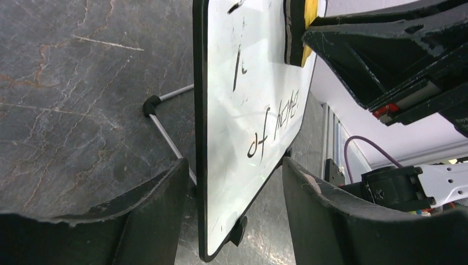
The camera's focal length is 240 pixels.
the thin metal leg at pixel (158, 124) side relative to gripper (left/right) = left
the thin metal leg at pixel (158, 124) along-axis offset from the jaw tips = 3.2 inches
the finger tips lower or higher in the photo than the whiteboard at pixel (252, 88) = lower
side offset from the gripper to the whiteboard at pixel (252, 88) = right 0.5 inches
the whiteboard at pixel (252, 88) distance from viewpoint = 6.9 inches
